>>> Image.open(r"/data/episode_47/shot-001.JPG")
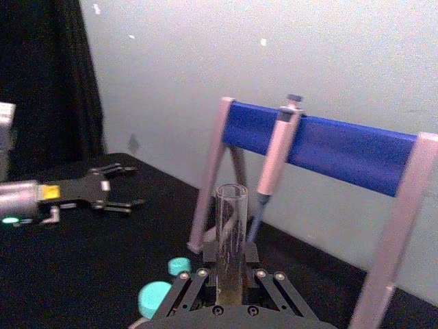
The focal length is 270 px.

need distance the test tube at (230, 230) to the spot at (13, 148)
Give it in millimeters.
975
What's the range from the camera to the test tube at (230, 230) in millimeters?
137
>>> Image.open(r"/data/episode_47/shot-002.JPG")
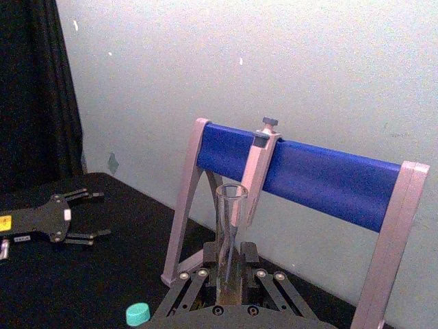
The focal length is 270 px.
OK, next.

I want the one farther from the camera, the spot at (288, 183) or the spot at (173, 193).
spot at (173, 193)
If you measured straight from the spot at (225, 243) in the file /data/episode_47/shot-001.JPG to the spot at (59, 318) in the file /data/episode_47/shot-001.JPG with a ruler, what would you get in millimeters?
353
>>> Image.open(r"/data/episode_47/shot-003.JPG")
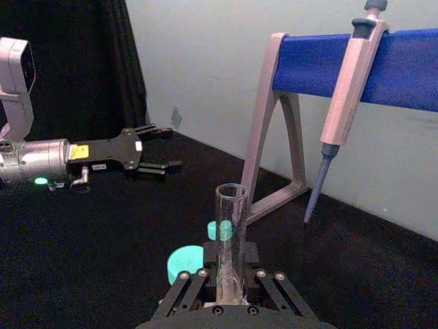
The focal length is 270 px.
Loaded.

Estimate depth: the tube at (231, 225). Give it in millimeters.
135
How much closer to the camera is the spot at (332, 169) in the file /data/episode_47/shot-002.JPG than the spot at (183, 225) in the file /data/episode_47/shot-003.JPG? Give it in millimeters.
142
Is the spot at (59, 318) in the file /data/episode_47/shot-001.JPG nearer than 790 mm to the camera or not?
yes
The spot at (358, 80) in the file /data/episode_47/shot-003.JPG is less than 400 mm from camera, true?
yes
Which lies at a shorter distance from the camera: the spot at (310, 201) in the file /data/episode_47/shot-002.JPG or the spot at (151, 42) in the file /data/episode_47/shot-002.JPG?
spot at (310, 201) in the file /data/episode_47/shot-002.JPG
